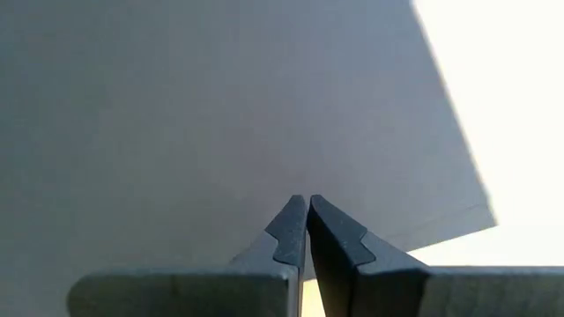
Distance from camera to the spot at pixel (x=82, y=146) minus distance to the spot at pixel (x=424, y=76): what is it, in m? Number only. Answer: -0.02
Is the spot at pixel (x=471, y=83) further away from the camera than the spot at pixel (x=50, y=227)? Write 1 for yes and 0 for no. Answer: 1
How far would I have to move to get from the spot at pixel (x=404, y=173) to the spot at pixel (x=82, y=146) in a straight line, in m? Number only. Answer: 0.16
